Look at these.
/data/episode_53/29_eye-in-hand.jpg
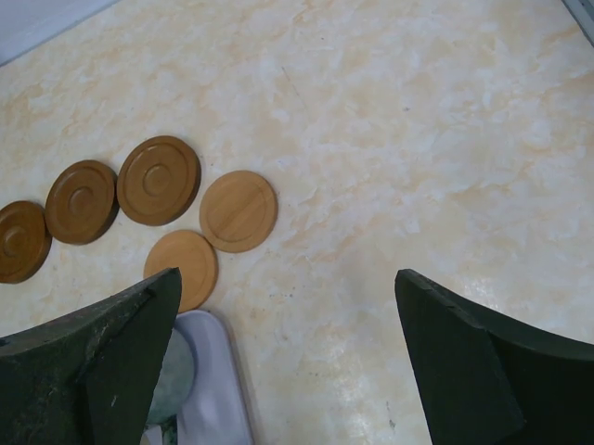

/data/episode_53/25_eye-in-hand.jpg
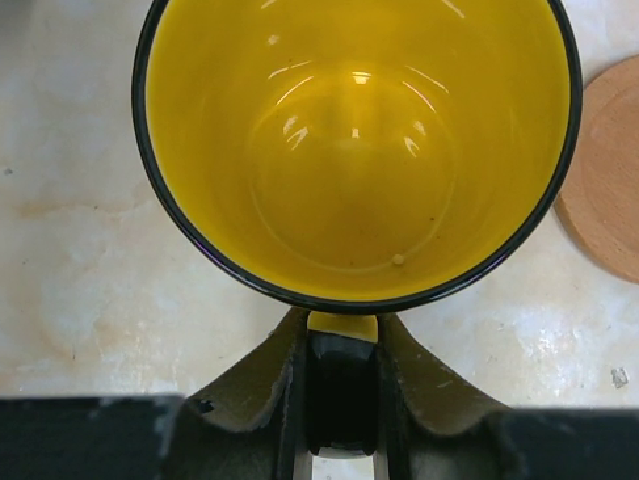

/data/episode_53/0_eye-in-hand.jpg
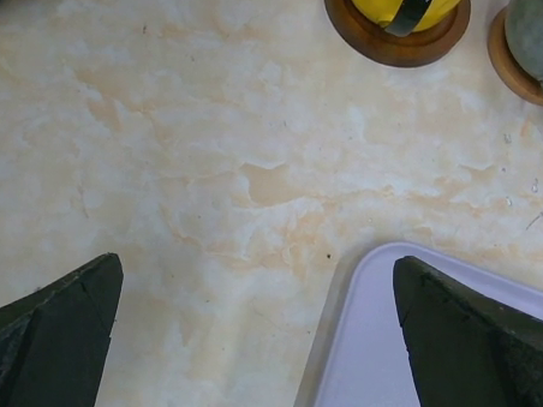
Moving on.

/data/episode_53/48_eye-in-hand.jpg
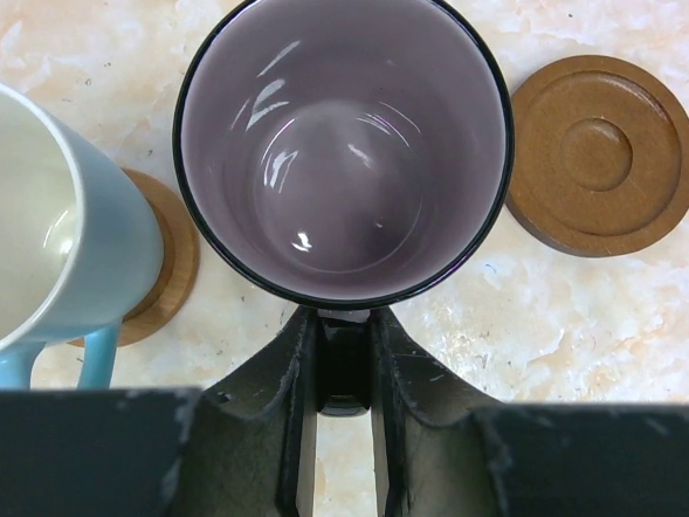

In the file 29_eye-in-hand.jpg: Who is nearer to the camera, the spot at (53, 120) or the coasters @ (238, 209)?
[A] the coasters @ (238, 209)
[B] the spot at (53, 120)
A

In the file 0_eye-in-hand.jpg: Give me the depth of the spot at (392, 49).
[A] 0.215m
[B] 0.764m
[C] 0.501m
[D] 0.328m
D

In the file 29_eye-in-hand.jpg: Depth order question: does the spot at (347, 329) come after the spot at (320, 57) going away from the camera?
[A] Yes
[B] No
B

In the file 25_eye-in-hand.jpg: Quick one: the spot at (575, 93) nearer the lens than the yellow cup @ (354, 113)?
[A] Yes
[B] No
A

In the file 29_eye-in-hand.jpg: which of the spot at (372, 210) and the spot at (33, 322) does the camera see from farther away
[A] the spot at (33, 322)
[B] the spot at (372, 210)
A

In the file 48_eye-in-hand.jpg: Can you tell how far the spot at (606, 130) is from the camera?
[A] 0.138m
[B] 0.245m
B

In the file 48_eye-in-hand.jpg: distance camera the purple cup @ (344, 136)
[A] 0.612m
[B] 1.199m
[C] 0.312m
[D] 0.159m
D

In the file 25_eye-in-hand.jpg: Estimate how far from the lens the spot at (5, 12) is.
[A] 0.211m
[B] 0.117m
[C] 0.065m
A

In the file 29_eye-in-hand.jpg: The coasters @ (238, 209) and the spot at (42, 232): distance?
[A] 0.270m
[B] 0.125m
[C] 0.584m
A

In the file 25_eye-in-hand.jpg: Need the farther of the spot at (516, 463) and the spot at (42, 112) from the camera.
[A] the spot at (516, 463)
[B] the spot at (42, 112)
B

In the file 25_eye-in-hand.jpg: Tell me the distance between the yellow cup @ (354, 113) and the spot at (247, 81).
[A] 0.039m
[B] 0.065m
A

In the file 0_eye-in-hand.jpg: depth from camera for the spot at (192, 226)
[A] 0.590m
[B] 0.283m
B

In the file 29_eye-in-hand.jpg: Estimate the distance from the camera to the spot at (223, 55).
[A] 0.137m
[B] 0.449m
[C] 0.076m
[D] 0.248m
B

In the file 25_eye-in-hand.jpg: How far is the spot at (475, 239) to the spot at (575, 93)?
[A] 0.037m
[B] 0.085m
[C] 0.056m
A

